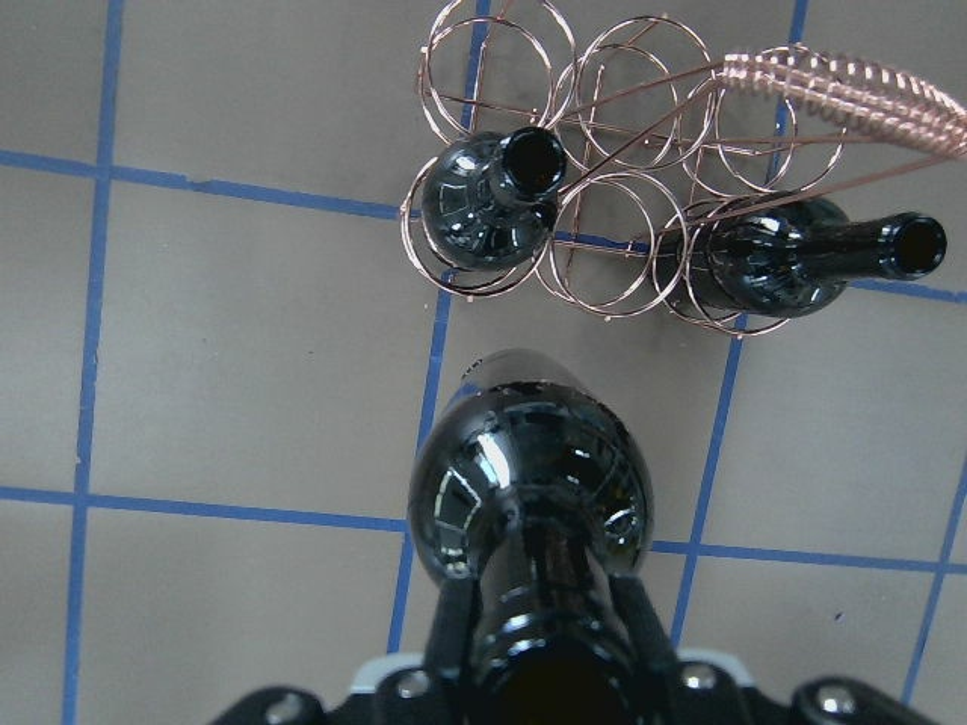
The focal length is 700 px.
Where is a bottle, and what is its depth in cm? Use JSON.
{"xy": [491, 188], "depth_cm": 28.7}
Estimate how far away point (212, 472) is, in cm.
52.3
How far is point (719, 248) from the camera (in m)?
0.407
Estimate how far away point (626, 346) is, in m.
0.550
